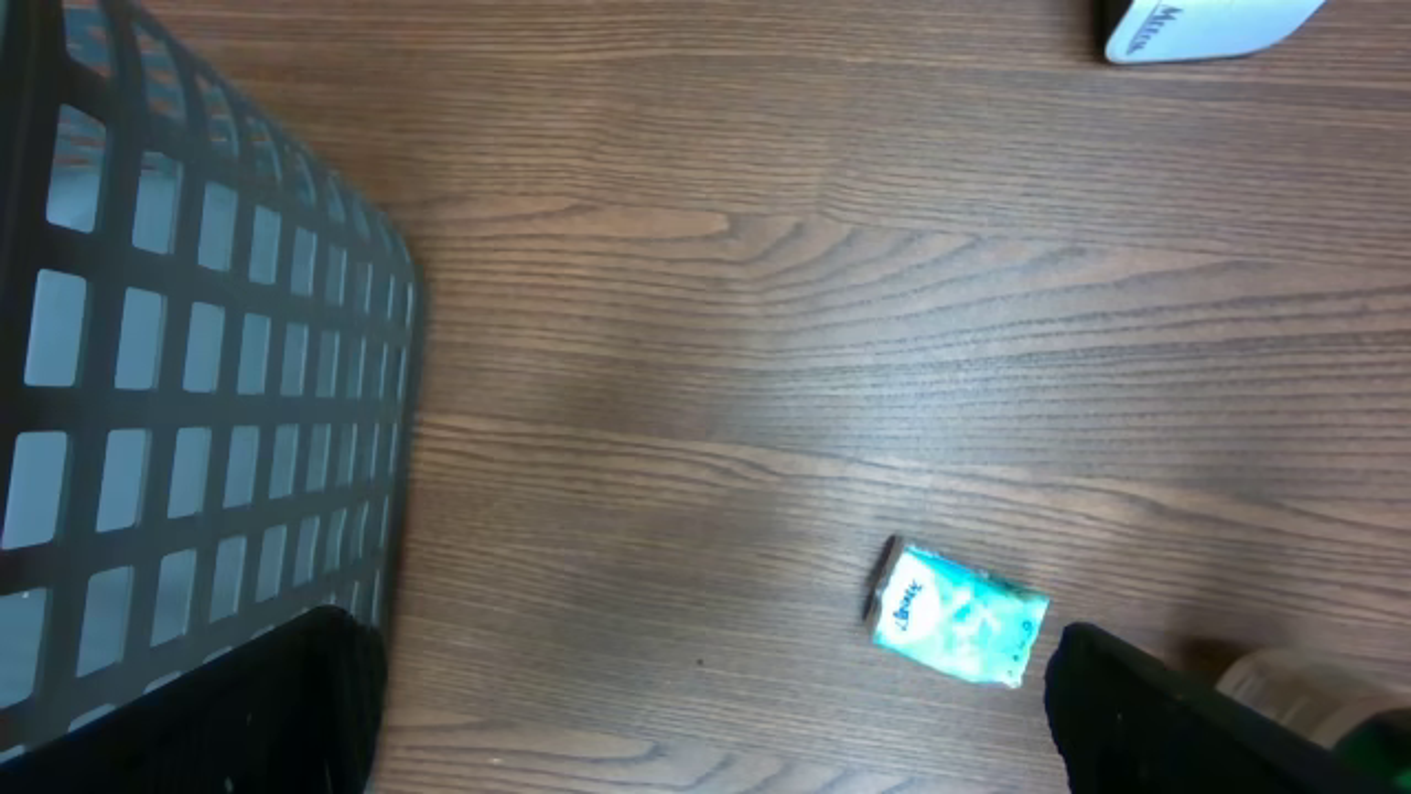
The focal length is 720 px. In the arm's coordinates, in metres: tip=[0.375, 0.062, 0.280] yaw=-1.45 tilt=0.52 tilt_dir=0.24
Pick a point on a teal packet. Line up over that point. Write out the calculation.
Teal packet: at (957, 614)
Going straight down, the gripper lands at: (743, 493)
Error right in the picture ~ 0.103 m
Error up in the picture ~ -0.054 m
Picture right, in the arm's axes = (cos(yaw), sin(yaw)) = (cos(-1.45), sin(-1.45)) = (0.121, -0.993)
Picture up, in the arm's axes = (-sin(yaw), cos(yaw)) = (0.993, 0.121)
Move = error right * picture right + error up * picture up = 0.103 * (0.121, -0.993) + (-0.054) * (0.993, 0.121) = (-0.041, -0.109) m
New position = tip + move = (0.375, 0.062) + (-0.041, -0.109) = (0.334, -0.047) m
Distance to move = sqrt((-0.041)**2 + (-0.109)**2) = 0.116 m
Lined up already (within 0.02 m)? 0.116 >= 0.02, so no
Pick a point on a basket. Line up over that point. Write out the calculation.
Basket: at (199, 331)
Going straight down, the gripper lands at: (743, 493)
Error right in the picture ~ -0.156 m
Error up in the picture ~ 0.058 m
Picture right, in the arm's axes = (cos(yaw), sin(yaw)) = (cos(-1.45), sin(-1.45)) = (0.121, -0.993)
Picture up, in the arm's axes = (-sin(yaw), cos(yaw)) = (0.993, 0.121)
Move = error right * picture right + error up * picture up = -0.156 * (0.121, -0.993) + 0.058 * (0.993, 0.121) = (0.039, 0.162) m
New position = tip + move = (0.375, 0.062) + (0.039, 0.162) = (0.414, 0.224) m
Distance to move = sqrt(0.039**2 + 0.162**2) = 0.167 m
Lined up already (within 0.02 m)? 0.167 >= 0.02, so no
